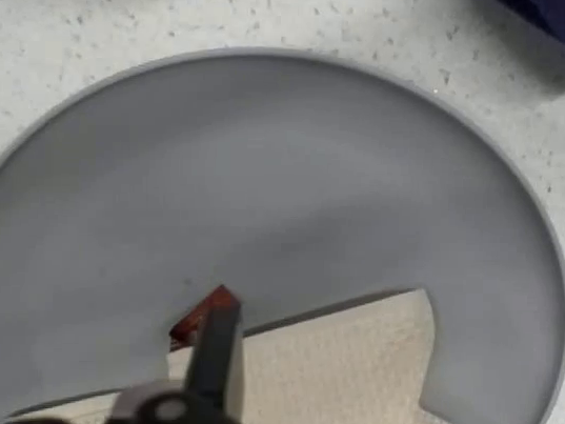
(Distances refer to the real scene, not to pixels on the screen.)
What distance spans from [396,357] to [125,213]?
12.4cm

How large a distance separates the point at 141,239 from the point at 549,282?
6.70 inches

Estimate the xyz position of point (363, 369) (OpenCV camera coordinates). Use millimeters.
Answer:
(33, 64, 306)

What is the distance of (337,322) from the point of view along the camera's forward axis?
1.022ft

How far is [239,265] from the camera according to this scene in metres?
0.324

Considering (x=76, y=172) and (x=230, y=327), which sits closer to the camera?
(x=230, y=327)

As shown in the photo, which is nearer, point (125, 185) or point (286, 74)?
point (286, 74)

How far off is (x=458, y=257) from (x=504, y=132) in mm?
55

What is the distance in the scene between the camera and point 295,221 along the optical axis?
0.316m

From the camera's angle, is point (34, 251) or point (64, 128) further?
point (34, 251)

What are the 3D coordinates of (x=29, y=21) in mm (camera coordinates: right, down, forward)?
(-92, -69, 287)

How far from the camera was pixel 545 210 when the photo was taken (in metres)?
0.317

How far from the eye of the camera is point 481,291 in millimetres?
325

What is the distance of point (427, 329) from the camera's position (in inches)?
12.60

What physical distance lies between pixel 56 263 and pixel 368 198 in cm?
13.2

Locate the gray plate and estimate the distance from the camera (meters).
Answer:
[257,166], 0.305 meters

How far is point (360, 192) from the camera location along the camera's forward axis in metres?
0.310

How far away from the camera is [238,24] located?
28.7 cm
